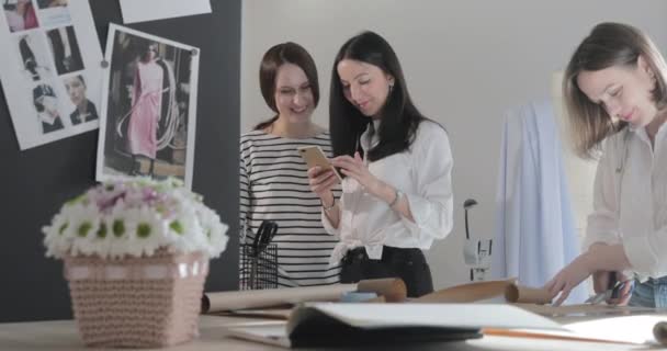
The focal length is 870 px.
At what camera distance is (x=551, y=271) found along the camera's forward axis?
309cm

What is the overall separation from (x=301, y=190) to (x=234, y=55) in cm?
110

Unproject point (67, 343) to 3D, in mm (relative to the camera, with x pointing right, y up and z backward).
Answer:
(-230, -145, -747)

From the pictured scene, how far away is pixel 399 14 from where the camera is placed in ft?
11.9

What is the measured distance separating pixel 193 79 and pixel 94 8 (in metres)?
0.16

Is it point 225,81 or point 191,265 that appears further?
point 225,81

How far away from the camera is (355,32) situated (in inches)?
143

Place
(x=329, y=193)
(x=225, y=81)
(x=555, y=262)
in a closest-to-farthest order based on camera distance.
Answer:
(x=225, y=81) → (x=329, y=193) → (x=555, y=262)

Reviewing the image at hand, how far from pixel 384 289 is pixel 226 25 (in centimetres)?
44

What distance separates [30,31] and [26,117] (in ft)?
0.35

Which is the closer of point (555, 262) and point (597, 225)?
point (597, 225)

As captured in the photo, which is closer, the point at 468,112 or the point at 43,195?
the point at 43,195

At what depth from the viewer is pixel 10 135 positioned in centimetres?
105

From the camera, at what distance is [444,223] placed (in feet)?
6.92

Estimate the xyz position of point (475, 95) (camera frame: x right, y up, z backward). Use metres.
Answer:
(0.58, 0.33, -3.55)

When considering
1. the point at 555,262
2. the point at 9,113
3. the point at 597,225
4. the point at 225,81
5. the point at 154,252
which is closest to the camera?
the point at 154,252

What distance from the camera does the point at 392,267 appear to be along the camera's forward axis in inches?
80.7

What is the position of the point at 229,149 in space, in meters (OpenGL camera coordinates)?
(-0.15, 0.04, -1.24)

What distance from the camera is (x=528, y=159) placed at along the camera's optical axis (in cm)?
315

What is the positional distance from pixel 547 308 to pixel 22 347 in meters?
0.66

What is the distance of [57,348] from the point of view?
2.36ft

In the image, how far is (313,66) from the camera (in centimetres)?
247

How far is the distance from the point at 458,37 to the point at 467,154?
0.48 metres
